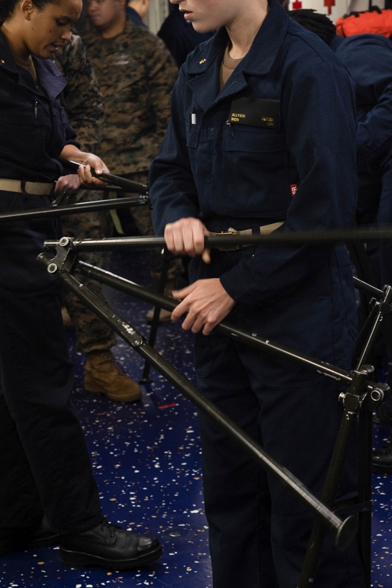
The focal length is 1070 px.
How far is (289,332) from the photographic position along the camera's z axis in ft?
7.17

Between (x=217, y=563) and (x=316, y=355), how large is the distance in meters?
0.55

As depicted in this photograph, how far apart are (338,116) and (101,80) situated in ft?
12.8

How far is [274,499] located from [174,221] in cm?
61

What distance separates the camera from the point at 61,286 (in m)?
3.23

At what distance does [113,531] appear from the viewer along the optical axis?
10.4ft

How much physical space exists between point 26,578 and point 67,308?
2.54 metres

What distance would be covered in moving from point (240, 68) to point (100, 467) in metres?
2.15

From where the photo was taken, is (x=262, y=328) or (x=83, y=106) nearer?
(x=262, y=328)

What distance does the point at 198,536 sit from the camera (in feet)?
11.0

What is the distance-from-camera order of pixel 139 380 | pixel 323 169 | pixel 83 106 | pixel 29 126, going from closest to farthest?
pixel 323 169, pixel 29 126, pixel 83 106, pixel 139 380

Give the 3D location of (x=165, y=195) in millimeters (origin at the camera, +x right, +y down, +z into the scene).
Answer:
(-66, -217, 2352)

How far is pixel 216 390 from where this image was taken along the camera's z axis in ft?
7.57

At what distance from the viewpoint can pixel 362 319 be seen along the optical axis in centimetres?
471

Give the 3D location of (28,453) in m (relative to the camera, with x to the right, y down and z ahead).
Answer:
(-0.49, 0.46, 3.11)

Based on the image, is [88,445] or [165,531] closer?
[165,531]

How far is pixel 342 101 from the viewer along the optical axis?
2.12 meters

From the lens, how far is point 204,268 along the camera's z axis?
2.32 meters

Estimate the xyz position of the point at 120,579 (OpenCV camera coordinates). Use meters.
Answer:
(-0.22, 0.82, 3.09)

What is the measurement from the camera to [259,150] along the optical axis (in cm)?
214

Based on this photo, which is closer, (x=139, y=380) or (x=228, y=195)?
(x=228, y=195)

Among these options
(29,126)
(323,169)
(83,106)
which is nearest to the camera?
(323,169)

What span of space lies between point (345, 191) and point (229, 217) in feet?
0.83
